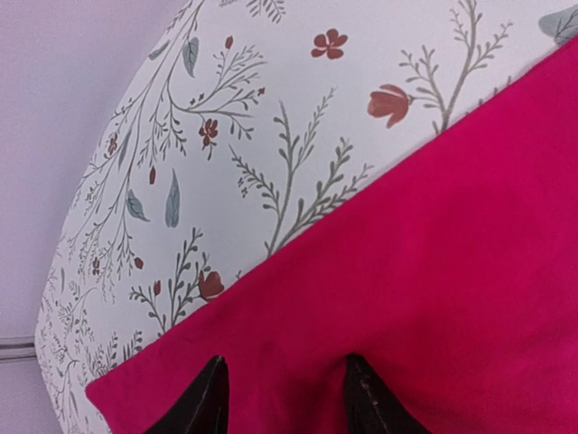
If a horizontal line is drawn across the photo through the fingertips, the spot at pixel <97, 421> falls below it.
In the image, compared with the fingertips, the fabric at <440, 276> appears higher.
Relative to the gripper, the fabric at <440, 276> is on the right.
